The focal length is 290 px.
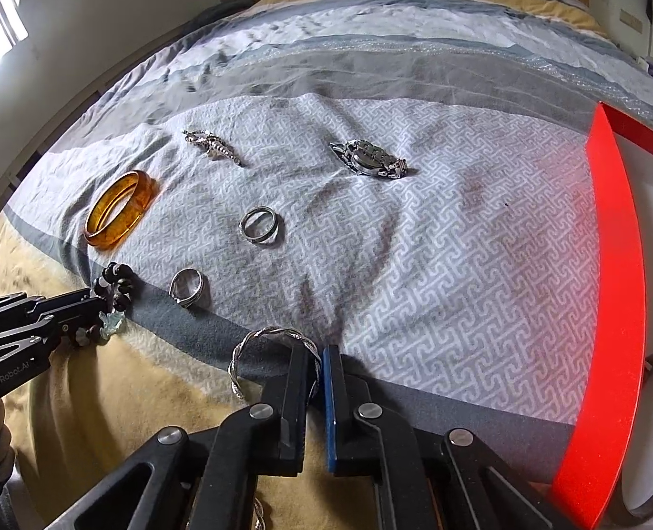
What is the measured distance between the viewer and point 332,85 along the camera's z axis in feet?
0.707

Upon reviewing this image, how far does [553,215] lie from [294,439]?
0.146 meters

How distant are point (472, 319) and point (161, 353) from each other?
0.444 feet

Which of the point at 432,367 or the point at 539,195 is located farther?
the point at 539,195

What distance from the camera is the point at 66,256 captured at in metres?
0.187

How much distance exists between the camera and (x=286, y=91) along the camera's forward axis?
21.9 centimetres

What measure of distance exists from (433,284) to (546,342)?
0.052m

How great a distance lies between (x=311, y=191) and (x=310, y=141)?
0.048 m

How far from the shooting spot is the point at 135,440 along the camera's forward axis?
95 mm

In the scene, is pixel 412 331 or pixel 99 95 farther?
pixel 99 95

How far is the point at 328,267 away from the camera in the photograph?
12.6 centimetres

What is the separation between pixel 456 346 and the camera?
0.313ft

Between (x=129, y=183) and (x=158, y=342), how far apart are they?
16.5 centimetres

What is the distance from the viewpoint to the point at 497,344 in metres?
0.091

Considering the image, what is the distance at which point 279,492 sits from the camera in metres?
0.080

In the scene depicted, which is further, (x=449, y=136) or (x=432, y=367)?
(x=449, y=136)

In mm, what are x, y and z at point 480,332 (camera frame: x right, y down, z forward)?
(57, 24, 95)

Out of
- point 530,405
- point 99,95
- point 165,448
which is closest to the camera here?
point 165,448

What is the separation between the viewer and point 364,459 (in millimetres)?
64

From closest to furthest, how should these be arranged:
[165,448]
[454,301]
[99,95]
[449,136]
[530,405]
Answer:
[165,448], [530,405], [454,301], [449,136], [99,95]

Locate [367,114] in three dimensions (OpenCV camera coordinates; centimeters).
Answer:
(2.9, -10.5, 18.5)

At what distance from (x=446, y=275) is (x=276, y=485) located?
10.2 cm

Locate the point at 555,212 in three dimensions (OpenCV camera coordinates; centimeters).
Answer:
(11.3, -2.7, 11.1)
